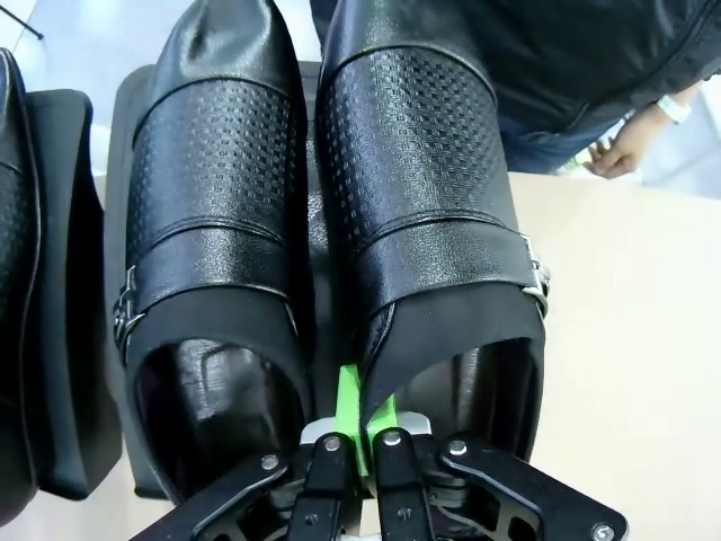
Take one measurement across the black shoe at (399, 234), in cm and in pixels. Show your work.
Real size ~ 6.6 cm
Endpoints: (332, 246), (514, 214)
Size in pixels = sqrt((514 - 332)**2 + (246 - 214)**2) = 185 px
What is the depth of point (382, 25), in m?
0.138
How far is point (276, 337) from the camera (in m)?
0.118
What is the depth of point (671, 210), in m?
0.391
